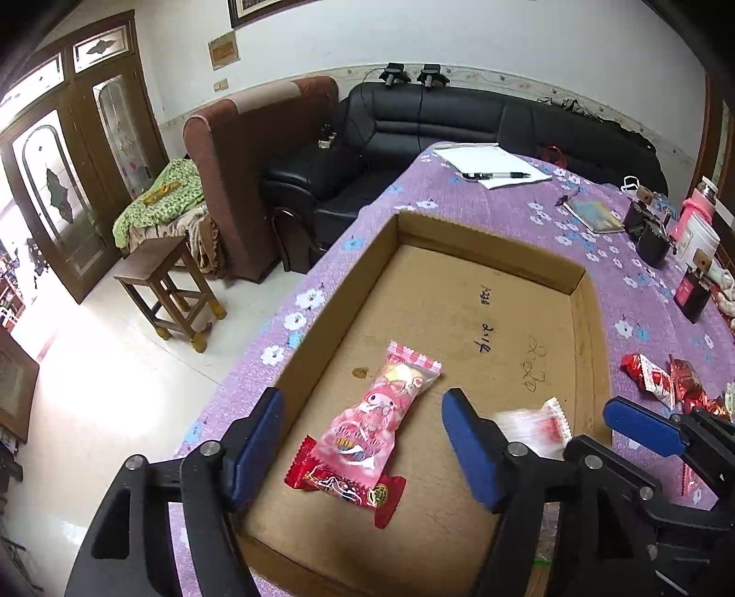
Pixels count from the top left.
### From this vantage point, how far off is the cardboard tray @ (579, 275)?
about 213 millimeters

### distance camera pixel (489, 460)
about 69 millimeters

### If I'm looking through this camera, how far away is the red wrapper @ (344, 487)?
about 132 millimeters

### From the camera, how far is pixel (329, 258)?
about 281 millimeters

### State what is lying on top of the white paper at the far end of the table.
A black pen

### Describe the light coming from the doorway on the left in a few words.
Bright, washed-out daylight

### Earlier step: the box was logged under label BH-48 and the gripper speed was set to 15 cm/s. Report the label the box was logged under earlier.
The box was logged under label BH-48.

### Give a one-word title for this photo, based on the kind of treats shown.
Sweets

